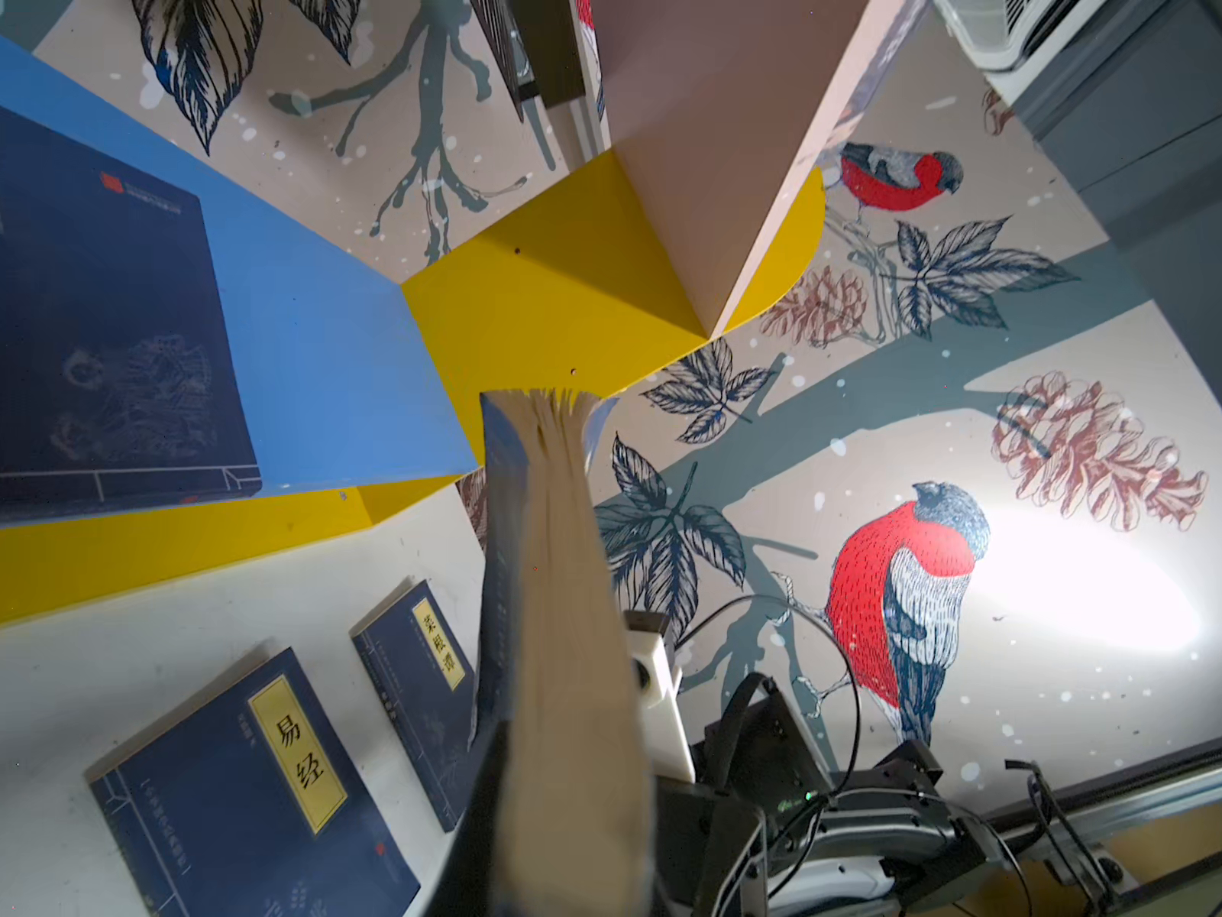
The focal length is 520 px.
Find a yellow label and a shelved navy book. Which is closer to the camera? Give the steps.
Yellow label: at (307, 769), depth ≈ 34.7 cm
Shelved navy book: at (27, 387), depth ≈ 15.3 cm
Compare the depths: 15.3 < 34.7
Answer: shelved navy book
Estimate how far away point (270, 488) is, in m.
0.248
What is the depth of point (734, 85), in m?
0.201
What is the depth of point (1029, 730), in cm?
68.0
